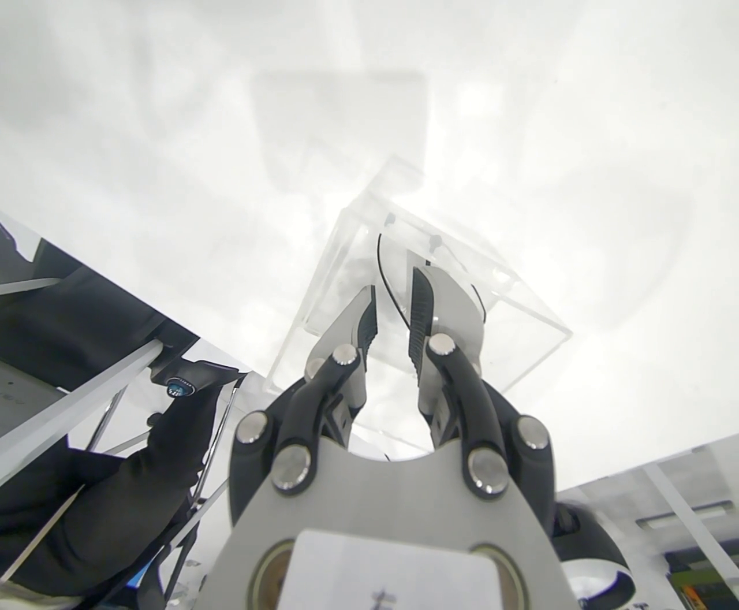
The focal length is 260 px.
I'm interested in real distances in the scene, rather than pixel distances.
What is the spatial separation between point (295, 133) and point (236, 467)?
11.5cm

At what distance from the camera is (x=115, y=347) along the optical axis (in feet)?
1.601

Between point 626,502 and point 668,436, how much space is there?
1996 mm

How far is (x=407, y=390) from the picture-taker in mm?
175

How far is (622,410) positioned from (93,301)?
30.16 inches

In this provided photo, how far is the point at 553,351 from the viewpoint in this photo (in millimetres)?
155

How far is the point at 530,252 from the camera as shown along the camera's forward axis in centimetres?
12.6

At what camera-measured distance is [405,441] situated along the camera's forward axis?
20.1cm

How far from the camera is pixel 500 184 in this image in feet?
0.368

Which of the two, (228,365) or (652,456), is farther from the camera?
(228,365)

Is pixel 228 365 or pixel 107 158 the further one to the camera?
pixel 228 365

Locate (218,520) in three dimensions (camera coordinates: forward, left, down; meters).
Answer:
(1.670, 1.124, 1.526)

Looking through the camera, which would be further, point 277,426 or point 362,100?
point 362,100

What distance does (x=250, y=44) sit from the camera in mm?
93

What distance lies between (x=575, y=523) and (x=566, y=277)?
2.018 m

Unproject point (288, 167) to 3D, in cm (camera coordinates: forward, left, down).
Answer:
(11.2, 4.5, -5.1)

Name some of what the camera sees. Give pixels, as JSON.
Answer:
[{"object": "clear acrylic box", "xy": [520, 324]}, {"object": "thin black zip tie strand", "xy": [383, 278]}]

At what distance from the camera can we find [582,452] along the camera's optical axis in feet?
0.652
